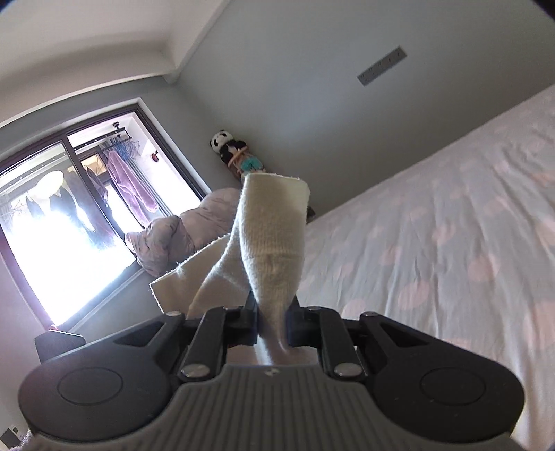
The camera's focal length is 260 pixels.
viewer distance to point 328,146 ... 2.0 m
point 205,41 distance from lens ... 1.9 m
Euclidean distance point 391,48 to point 205,41 ... 1.7 m
point 391,48 depth from viewpoint ... 1.3 m
depth at point 287,162 ... 2.3 m
line length point 281,57 to point 181,64 ... 1.1 m
further back: point 281,57 or point 413,322 ... Point 281,57
point 181,64 observed depth ... 2.1 m
